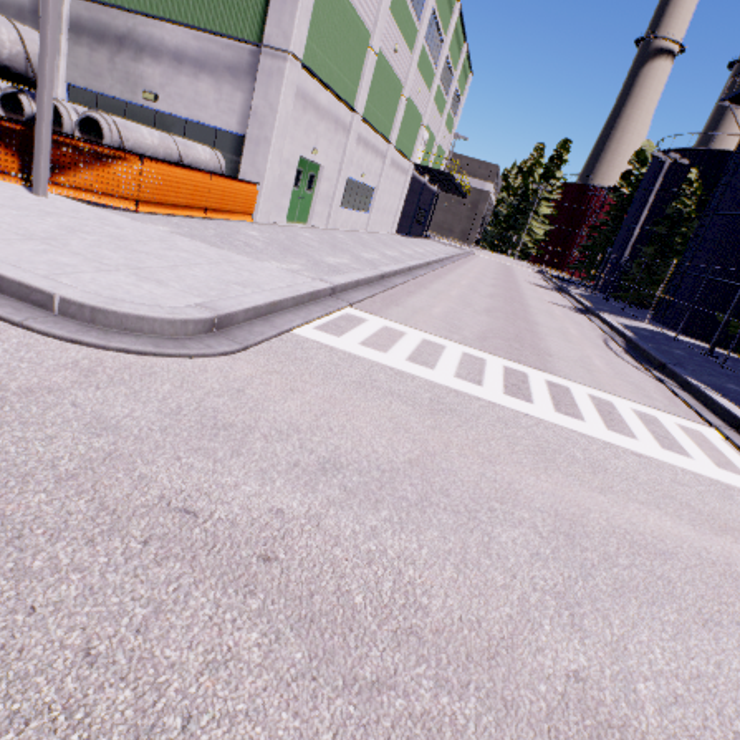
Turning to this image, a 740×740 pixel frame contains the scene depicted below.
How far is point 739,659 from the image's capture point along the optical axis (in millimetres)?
3021

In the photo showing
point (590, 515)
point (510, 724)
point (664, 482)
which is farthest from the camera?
point (664, 482)

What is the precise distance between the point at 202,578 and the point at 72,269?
4.78m

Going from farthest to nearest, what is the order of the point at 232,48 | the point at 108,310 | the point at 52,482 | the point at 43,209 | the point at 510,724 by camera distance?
the point at 232,48 > the point at 43,209 > the point at 108,310 > the point at 52,482 > the point at 510,724

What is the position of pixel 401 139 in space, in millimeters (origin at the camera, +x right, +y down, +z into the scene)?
(1960, -14418, 35081)

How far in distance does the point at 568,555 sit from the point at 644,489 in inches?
84.6

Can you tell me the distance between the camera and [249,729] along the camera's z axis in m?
1.80

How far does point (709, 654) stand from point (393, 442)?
2593 millimetres

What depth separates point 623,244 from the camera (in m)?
48.3

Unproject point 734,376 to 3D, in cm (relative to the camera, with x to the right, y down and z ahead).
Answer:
(1093, 28, 1615)

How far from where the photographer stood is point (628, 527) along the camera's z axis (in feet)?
14.1

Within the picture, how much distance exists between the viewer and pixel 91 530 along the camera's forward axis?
99.4 inches

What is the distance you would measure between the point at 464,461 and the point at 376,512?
1455mm

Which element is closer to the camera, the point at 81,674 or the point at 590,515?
the point at 81,674

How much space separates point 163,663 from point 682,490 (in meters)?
5.44

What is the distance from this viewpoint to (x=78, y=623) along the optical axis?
2.01 meters

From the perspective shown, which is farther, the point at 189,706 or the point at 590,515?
the point at 590,515

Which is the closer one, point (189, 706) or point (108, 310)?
point (189, 706)

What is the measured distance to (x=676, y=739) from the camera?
2.31 meters

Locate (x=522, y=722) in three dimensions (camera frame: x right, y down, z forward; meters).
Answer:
(0.65, 1.52, 2.16)

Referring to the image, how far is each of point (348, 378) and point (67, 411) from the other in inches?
118

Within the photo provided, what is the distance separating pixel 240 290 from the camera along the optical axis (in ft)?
24.0

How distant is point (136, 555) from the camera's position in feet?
8.05
